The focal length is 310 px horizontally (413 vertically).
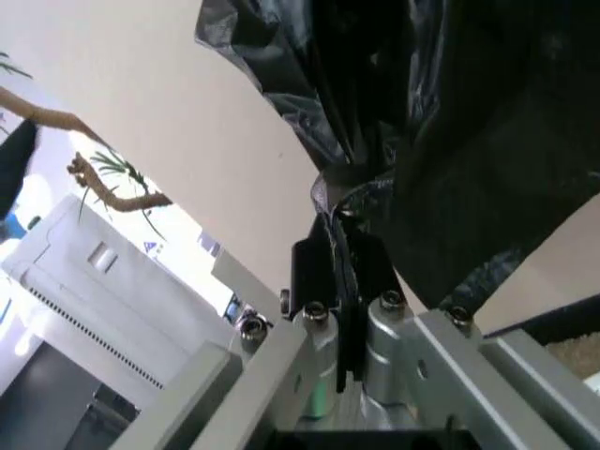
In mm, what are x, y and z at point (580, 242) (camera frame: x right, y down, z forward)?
(371, 17, 399)

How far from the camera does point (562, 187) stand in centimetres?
24.0

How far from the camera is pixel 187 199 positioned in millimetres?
652

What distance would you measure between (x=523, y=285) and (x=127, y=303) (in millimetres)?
1220

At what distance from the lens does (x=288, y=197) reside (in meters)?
0.546

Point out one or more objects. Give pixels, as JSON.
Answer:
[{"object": "garbage bag", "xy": [330, 192]}]

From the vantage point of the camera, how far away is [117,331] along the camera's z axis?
43.71 inches

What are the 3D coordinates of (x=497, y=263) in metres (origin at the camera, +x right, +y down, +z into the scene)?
(0.176, 0.026, 0.269)

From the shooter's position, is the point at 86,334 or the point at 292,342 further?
the point at 86,334

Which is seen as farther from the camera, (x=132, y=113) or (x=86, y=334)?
(x=86, y=334)

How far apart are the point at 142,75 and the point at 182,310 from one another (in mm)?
889

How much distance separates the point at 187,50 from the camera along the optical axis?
0.458 m

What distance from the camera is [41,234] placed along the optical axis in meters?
1.087

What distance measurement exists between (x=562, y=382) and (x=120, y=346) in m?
1.292

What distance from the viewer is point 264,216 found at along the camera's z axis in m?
0.596

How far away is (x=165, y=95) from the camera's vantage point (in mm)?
519

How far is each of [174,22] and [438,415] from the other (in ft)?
1.623
